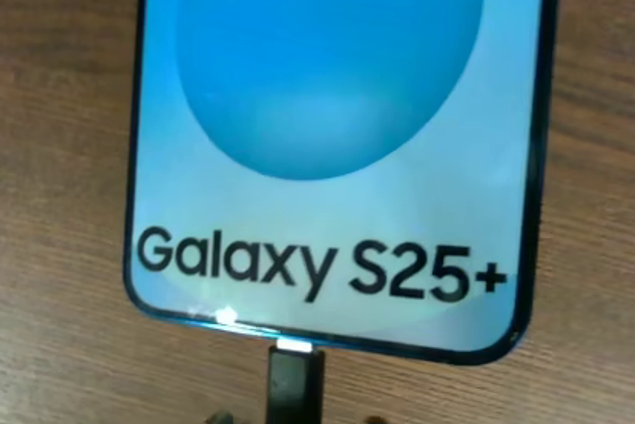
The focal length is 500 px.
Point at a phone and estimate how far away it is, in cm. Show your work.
Location: (342, 96)
Edge pixels: (130, 148), (542, 174)
Apparent size = √((542 − 130)² + (174 − 148)²) = 413 px
True size ≈ 7.2 cm
Distance from the camera = focal length × true size / apparent size = 500 × 7.2 / 413 = 8.7 cm
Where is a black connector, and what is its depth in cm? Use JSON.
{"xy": [295, 403], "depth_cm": 8.7}
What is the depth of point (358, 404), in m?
0.172
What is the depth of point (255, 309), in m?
0.086
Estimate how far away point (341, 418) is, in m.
0.172
